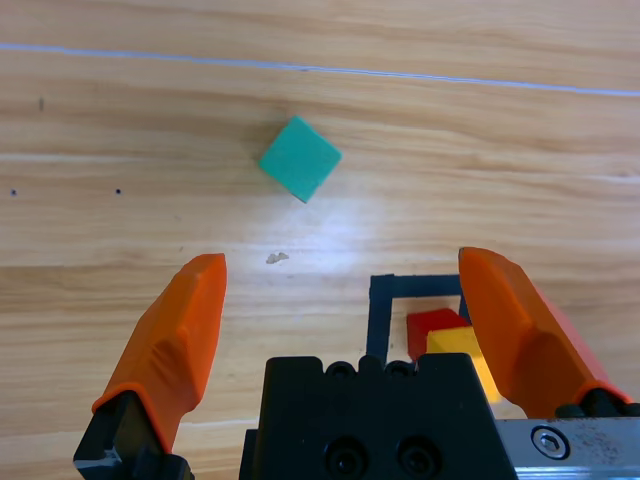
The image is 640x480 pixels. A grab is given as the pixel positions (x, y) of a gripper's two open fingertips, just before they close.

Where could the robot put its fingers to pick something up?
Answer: [[260, 128], [329, 185]]

